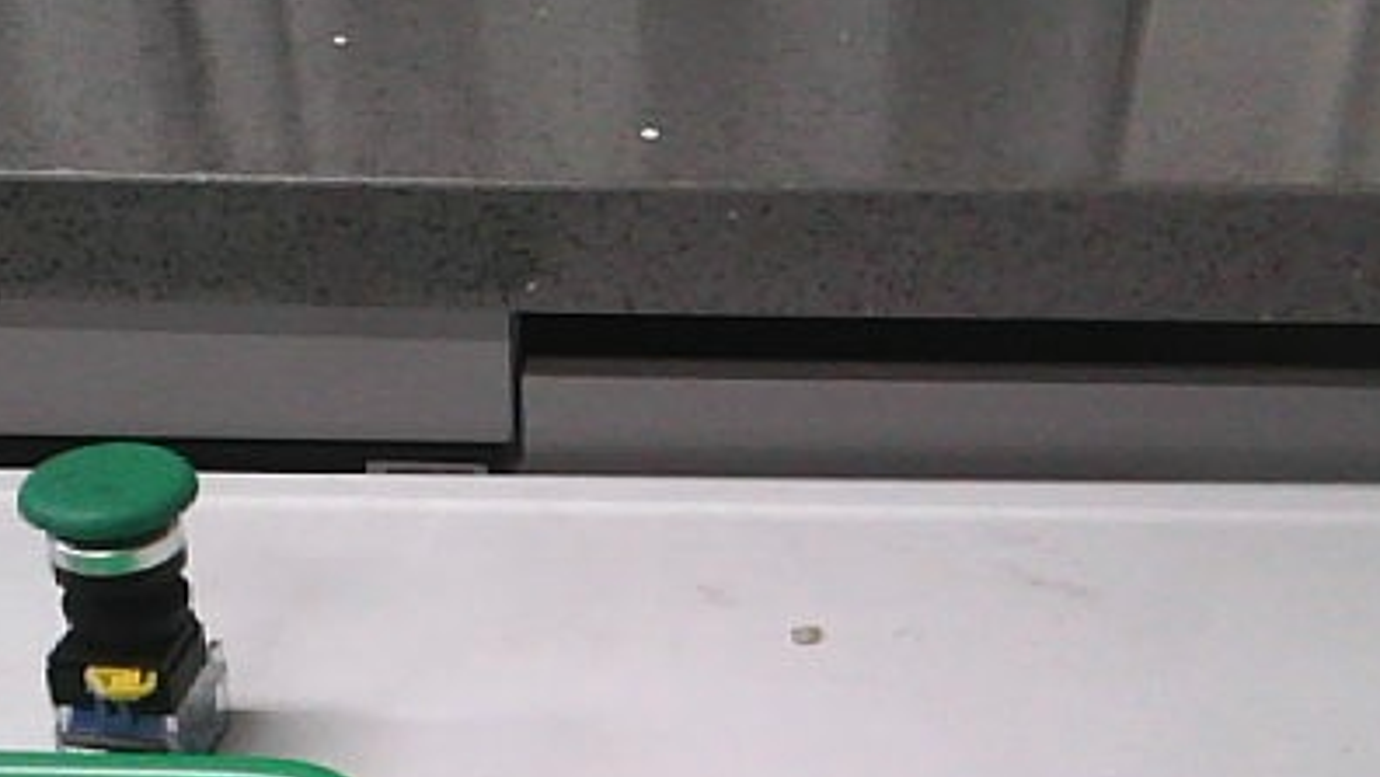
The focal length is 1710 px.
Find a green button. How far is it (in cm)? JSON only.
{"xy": [102, 493], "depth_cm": 37.1}
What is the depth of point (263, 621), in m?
0.472
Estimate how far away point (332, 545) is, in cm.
50.7
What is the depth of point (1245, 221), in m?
0.486
